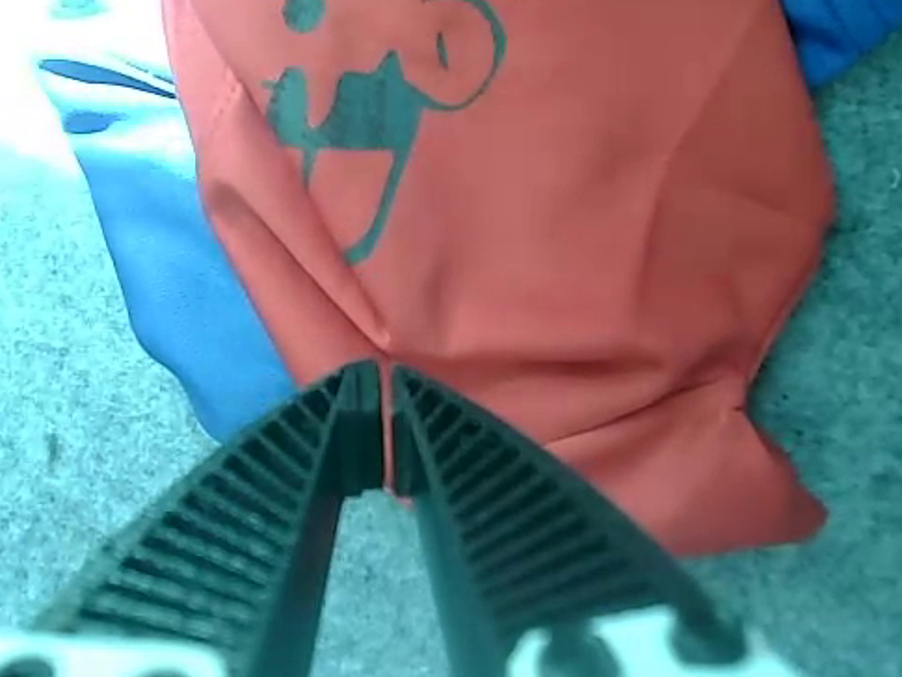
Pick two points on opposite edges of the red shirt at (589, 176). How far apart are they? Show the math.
Real size ≈ 14.7 cm
Endpoints: (199, 176), (832, 176)
Size in the image = 832 − 199 = 633 px
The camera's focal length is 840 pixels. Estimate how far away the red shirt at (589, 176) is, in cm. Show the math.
Depth = focal length × real size ÷ size in the image = 840 × 14.7 ÷ 633 = 19.5 cm
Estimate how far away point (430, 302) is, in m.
0.187
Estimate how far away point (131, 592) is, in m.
0.081
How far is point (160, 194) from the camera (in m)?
0.217
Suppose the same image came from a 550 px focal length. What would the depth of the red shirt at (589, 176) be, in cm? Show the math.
Depth = focal length × real size ÷ size in the image = 550 × 14.7 ÷ 633 = 12.8 cm
